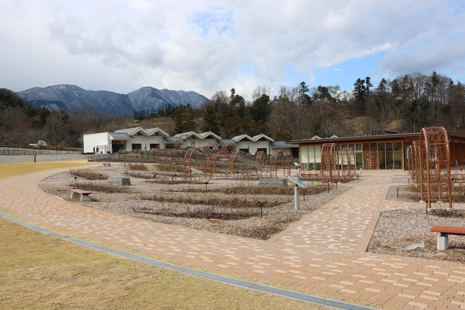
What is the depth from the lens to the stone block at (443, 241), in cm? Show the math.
Edges: (442, 234), (442, 250)
Physical size across the view: about 26.3 cm
Apparent size = 250 - 234 = 16 px
Focal length: about 330 px
Distance from the camera = focal length * physical size / apparent size = 330 * 26.3 / 16 = 542.4 cm
